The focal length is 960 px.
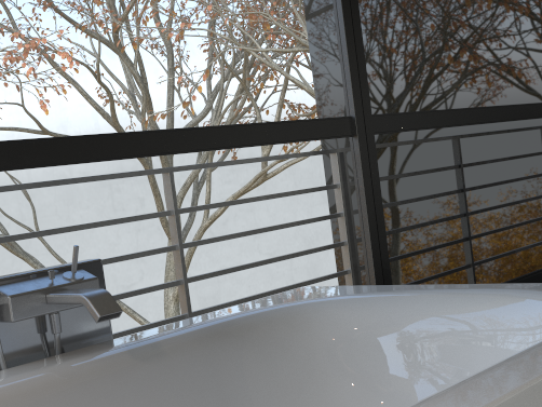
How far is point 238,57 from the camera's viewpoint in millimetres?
20338

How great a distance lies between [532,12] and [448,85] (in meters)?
0.48

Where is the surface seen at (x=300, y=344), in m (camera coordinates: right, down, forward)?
(0.08, 0.40, 2.69)

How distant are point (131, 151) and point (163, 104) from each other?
75.3 inches

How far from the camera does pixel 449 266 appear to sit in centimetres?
412

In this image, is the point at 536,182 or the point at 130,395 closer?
the point at 130,395

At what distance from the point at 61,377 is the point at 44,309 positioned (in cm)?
22

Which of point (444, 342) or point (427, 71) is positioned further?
point (427, 71)

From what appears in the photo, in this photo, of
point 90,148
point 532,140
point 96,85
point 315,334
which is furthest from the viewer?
point 96,85

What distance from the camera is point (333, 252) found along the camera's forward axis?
20.3 feet

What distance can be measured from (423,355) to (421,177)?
170 centimetres

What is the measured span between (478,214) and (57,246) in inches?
77.9

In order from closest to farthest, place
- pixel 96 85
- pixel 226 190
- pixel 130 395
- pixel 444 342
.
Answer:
pixel 130 395, pixel 444 342, pixel 96 85, pixel 226 190

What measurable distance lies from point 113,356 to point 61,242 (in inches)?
93.9

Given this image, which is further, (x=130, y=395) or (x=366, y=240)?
(x=366, y=240)

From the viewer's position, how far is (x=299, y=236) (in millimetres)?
5904

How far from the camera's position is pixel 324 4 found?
333 inches

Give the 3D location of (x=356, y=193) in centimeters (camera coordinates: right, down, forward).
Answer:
(76, -9, 839)

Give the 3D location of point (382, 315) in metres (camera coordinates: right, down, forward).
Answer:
(0.31, 0.32, 2.67)

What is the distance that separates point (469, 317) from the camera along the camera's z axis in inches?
98.0

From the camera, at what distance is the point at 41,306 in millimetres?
2403

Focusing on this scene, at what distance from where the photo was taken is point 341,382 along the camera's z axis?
2647mm

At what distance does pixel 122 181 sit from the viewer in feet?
16.0
